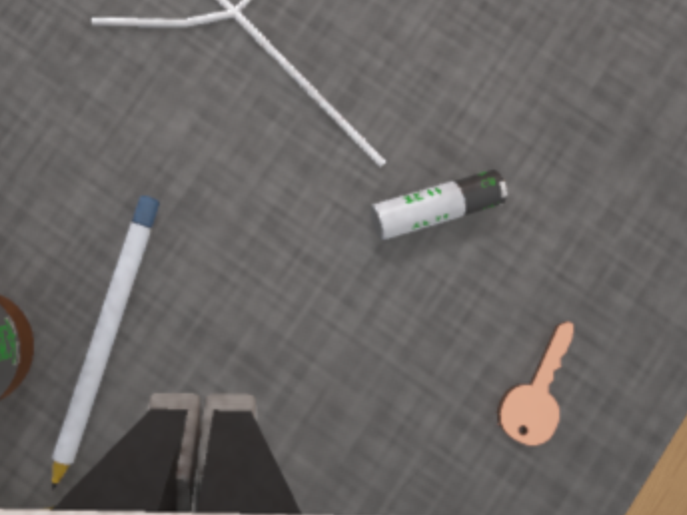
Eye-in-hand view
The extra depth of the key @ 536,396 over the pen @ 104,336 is 3.3 cm.
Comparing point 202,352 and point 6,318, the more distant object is point 202,352.
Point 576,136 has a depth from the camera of 25.4 cm.
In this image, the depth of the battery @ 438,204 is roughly 22.7 cm.
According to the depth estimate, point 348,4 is 24.0 cm from the camera.
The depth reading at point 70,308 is 21.3 cm.
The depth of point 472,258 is 24.3 cm.
